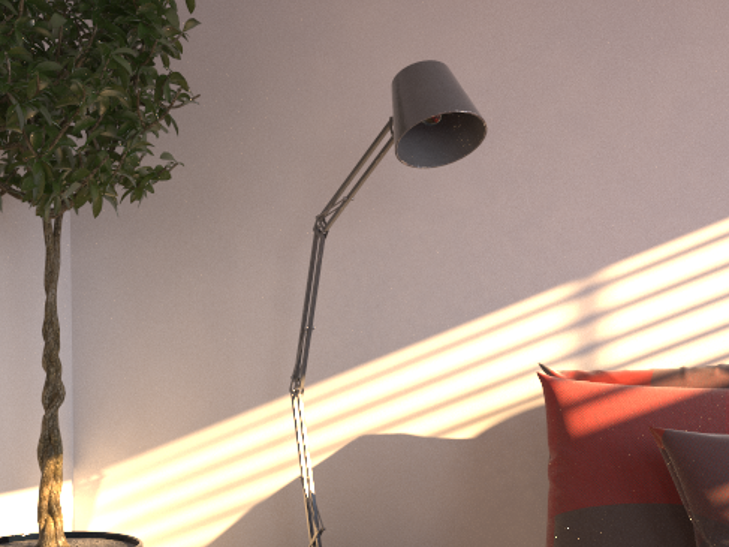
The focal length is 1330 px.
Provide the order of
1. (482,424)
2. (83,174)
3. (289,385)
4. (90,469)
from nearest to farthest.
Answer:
1. (83,174)
2. (482,424)
3. (289,385)
4. (90,469)

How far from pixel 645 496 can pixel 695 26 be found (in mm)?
1223

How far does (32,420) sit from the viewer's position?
12.0 ft

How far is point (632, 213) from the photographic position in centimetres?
315

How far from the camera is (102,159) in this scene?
9.93 ft

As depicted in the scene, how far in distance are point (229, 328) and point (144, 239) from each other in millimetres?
362

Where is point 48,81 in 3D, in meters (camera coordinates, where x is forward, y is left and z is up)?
(2.78, 0.64, 0.38)

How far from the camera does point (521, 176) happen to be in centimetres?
327

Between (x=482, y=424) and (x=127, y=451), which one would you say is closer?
(x=482, y=424)

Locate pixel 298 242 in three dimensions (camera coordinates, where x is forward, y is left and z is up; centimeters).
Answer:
(352, 17, 8)

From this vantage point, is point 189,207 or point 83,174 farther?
point 189,207

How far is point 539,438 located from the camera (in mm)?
3233

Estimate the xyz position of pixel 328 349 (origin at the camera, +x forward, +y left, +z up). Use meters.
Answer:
(3.48, 0.09, -0.20)

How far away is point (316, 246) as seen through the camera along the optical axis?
320 centimetres

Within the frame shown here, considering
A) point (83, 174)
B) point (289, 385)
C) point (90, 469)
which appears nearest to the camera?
point (83, 174)

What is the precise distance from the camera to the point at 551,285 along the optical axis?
3232 mm

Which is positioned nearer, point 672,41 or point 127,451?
point 672,41

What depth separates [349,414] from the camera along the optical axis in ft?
11.3

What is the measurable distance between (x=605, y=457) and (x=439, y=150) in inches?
29.2

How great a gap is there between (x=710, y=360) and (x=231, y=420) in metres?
1.30

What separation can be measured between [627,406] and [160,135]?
5.52 feet

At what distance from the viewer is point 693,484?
2.30 metres
